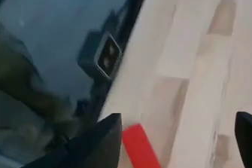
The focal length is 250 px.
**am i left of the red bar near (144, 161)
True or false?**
false

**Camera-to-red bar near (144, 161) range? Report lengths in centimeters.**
approximately 25.3 cm

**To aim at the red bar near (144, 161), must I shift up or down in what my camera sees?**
down

